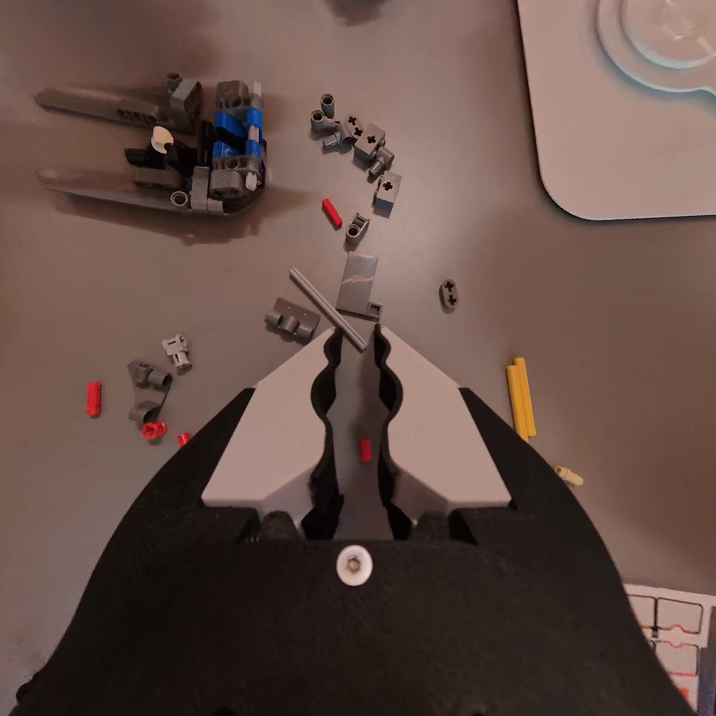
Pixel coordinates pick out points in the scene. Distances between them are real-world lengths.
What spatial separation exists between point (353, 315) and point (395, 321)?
0.022 m

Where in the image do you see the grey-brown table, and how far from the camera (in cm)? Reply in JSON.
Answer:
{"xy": [465, 251], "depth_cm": 16.4}

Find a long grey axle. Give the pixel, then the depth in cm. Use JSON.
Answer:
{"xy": [328, 309], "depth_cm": 15.5}

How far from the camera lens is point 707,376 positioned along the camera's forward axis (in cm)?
16.1

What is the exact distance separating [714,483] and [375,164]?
243 millimetres

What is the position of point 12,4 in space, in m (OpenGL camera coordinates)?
(-0.191, 0.196, -0.167)

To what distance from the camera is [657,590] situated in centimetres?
14.5

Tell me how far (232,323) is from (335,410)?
0.070m

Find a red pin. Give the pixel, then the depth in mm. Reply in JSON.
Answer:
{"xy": [332, 212], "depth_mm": 159}

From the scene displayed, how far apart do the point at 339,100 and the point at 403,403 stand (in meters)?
0.180

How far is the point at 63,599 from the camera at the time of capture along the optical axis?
0.138 meters

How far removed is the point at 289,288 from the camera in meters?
0.158

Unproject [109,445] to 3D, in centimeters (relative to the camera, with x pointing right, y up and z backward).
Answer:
(-12.1, -4.2, -14.6)

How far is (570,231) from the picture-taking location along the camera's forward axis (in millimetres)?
167

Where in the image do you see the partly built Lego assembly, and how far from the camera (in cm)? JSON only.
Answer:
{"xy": [201, 155], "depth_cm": 14.7}

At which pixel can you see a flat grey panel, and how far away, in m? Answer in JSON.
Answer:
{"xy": [358, 285], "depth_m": 0.157}

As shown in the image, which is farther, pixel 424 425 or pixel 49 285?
pixel 49 285

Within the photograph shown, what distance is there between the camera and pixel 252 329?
0.155m

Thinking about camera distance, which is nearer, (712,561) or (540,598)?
(540,598)

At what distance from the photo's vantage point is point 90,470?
145 millimetres

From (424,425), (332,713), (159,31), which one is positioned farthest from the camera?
(159,31)

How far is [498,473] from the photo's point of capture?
0.069 metres
